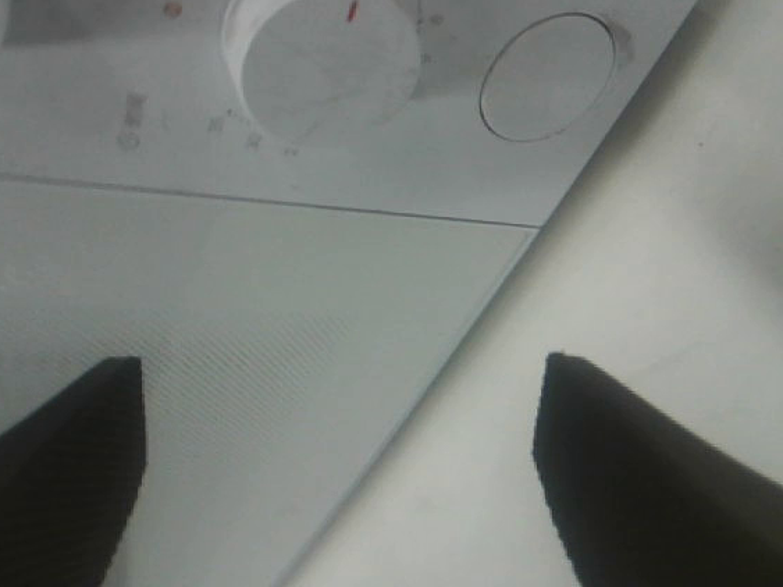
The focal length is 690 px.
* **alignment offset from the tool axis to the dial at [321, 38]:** left by 3mm, up by 59mm
